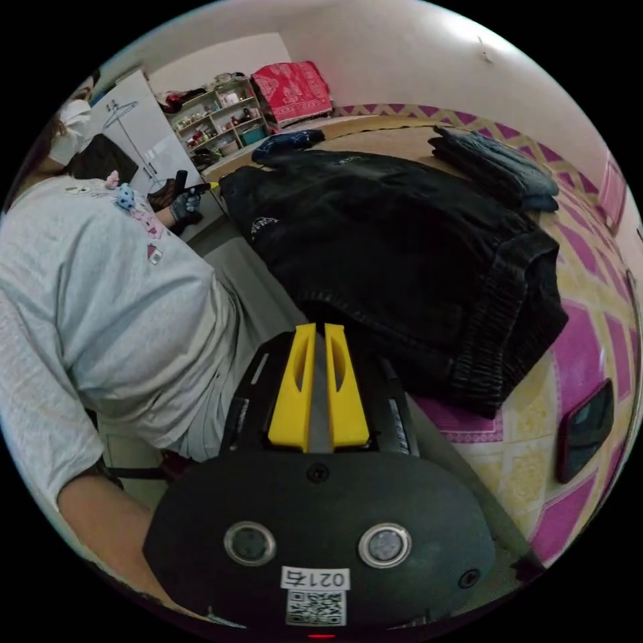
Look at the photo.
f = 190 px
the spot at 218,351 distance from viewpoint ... 424 millimetres
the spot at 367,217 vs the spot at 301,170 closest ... the spot at 367,217
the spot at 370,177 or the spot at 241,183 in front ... the spot at 370,177
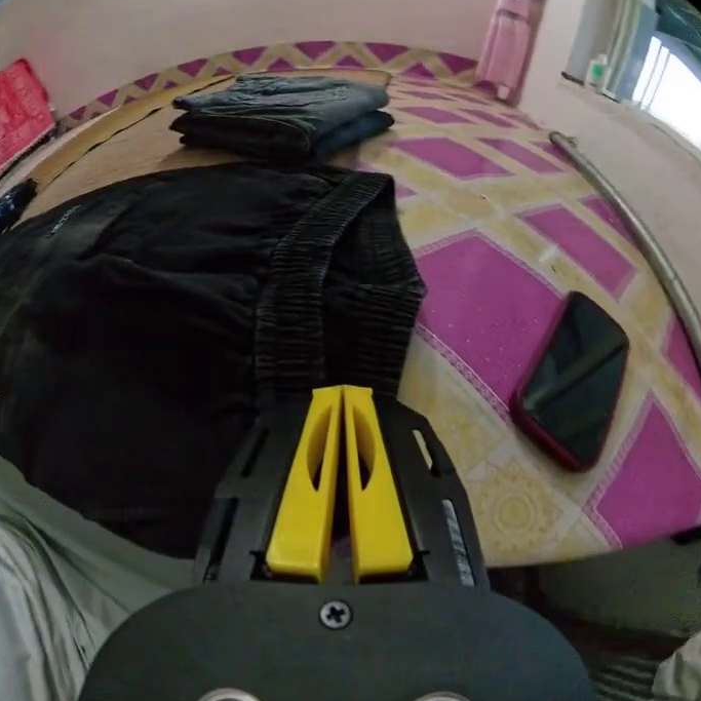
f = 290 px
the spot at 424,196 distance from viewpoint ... 377 millimetres
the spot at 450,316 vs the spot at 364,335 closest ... the spot at 364,335
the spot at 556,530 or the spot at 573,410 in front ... the spot at 556,530
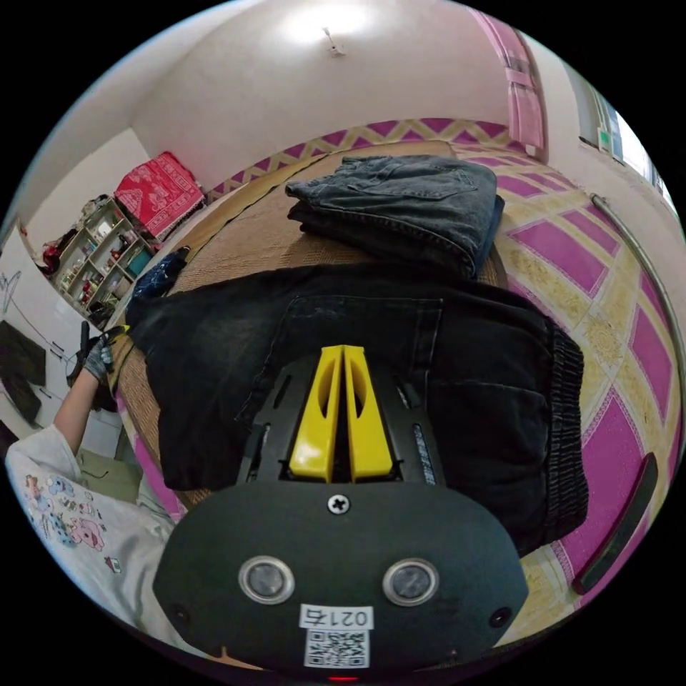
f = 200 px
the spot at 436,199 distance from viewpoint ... 227 millimetres
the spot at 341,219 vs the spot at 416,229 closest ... the spot at 416,229
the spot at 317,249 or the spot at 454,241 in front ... the spot at 454,241
